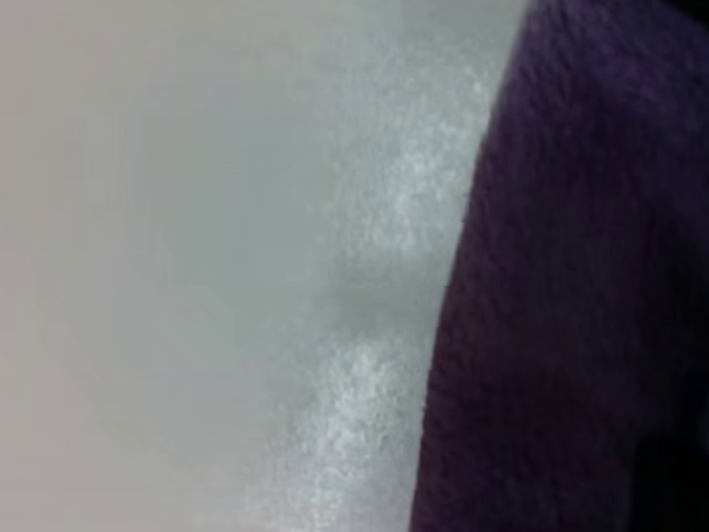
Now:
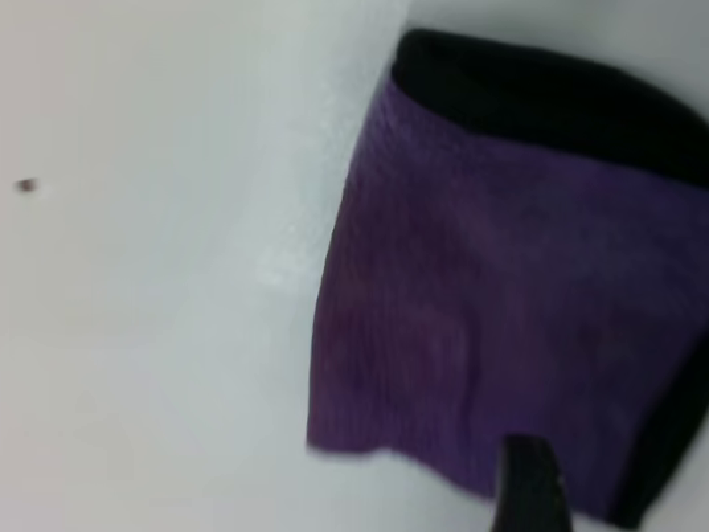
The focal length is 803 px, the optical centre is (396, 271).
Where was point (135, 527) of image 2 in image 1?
out of view
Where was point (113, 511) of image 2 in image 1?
out of view
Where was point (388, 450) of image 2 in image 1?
out of view
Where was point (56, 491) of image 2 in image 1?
out of view
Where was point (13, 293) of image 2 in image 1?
out of view
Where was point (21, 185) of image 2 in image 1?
out of view
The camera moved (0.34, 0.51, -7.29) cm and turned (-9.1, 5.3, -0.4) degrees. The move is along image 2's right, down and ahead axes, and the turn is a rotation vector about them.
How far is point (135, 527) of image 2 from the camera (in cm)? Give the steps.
In image 1: out of view, so can't triangulate
Depth ≈ 26.7 cm
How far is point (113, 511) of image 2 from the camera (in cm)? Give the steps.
In image 1: out of view, so can't triangulate
Depth ≈ 26.3 cm
